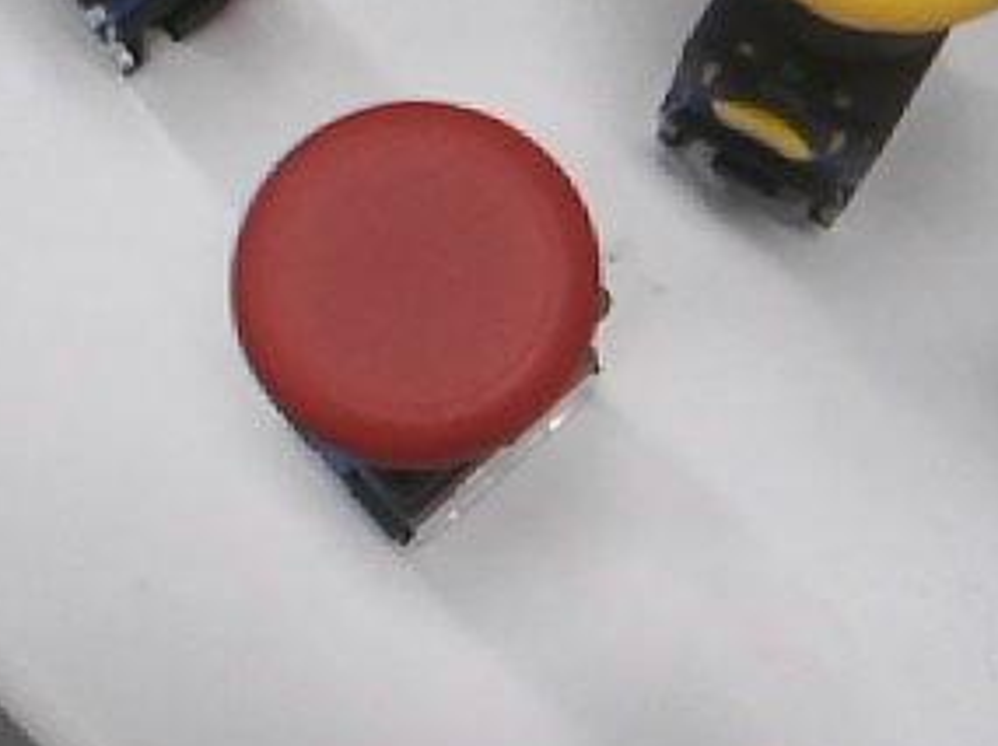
The true width of the red button at (x=421, y=257) is 3.7 cm.
From the viewpoint of this photo, the red button at (x=421, y=257) is 17.5 cm away.
